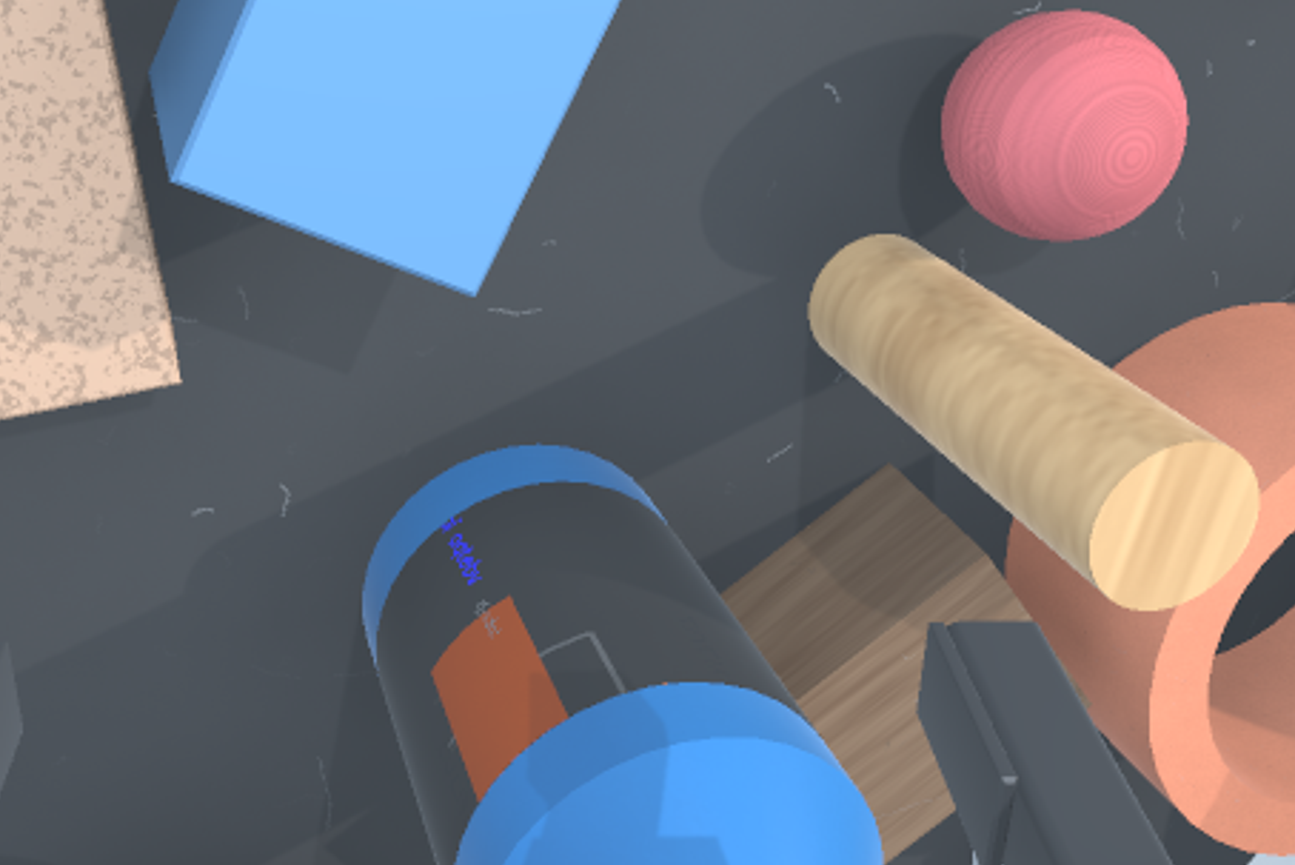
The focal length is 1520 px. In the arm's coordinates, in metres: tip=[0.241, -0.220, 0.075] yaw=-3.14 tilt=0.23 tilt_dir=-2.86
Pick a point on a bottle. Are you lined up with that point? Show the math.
Bottle: at (606, 740)
Going straight down, the gripper lands at: (275, 193)
Error right in the picture ≈ 0.032 m
Error up in the picture ≈ -0.055 m
Picture right, in the arm's axes = (cos(yaw), sin(yaw)) = (cos(-3.14), sin(-3.14)) = (-1.000, -0.002)
Picture up, in the arm's axes = (-sin(yaw), cos(yaw)) = (0.002, -1.000)
Move = error right × picture right + error up × picture up = 0.032 × (-1.000, -0.002) + (-0.055) × (0.002, -1.000) = (-0.032, 0.055) m
New position = tip + move = (0.241, -0.220) + (-0.032, 0.055) = (0.209, -0.165) m
Length of the move = √((-0.032)² + 0.055²) = 0.064 m
Lined up (within 0.02 m)? 0.064 ≥ 0.02, so no
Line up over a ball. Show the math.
Ball: at (1065, 127)
Going straight down, the gripper lands at: (275, 193)
Error right in the picture ≈ 0.124 m
Error up in the picture ≈ 0.012 m
Picture right, in the arm's axes = (cos(yaw), sin(yaw)) = (cos(-3.14), sin(-3.14)) = (-1.000, -0.002)
Picture up, in the arm's axes = (-sin(yaw), cos(yaw)) = (0.002, -1.000)
Move = error right × picture right + error up × picture up = 0.124 × (-1.000, -0.002) + 0.012 × (0.002, -1.000) = (-0.124, -0.012) m
New position = tip + move = (0.241, -0.220) + (-0.124, -0.012) = (0.117, -0.232) m
Length of the move = √((-0.124)² + (-0.012)²) = 0.125 m
Lined up before moving (within 0.02 m)? 0.125 ≥ 0.02, so no
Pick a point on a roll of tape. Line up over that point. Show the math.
Roll of tape: at (1293, 669)
Going straight down, the gripper lands at: (275, 193)
Error right in the picture ≈ 0.217 m
Error up in the picture ≈ -0.125 m
Picture right, in the arm's axes = (cos(yaw), sin(yaw)) = (cos(-3.14), sin(-3.14)) = (-1.000, -0.002)
Picture up, in the arm's axes = (-sin(yaw), cos(yaw)) = (0.002, -1.000)
Move = error right × picture right + error up × picture up = 0.217 × (-1.000, -0.002) + (-0.125) × (0.002, -1.000) = (-0.217, 0.125) m
New position = tip + move = (0.241, -0.220) + (-0.217, 0.125) = (0.024, -0.095) m
Length of the move = √((-0.217)² + 0.125²) = 0.250 m
Lined up before moving (within 0.02 m)? 0.250 ≥ 0.02, so no
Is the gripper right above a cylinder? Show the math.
Cylinder: at (1039, 423)
Going straight down, the gripper lands at: (275, 193)
Error right in the picture ≈ 0.103 m
Error up in the picture ≈ -0.022 m
Picture right, in the arm's axes = (cos(yaw), sin(yaw)) = (cos(-3.14), sin(-3.14)) = (-1.000, -0.002)
Picture up, in the arm's axes = (-sin(yaw), cos(yaw)) = (0.002, -1.000)
Move = error right × picture right + error up × picture up = 0.103 × (-1.000, -0.002) + (-0.022) × (0.002, -1.000) = (-0.103, 0.022) m
New position = tip + move = (0.241, -0.220) + (-0.103, 0.022) = (0.138, -0.198) m
Length of the move = √((-0.103)² + 0.022²) = 0.105 m
Lined up (within 0.02 m)? 0.105 ≥ 0.02, so no
